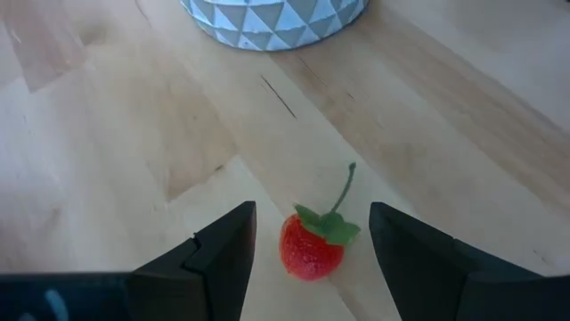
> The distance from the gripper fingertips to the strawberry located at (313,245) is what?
1.2 cm
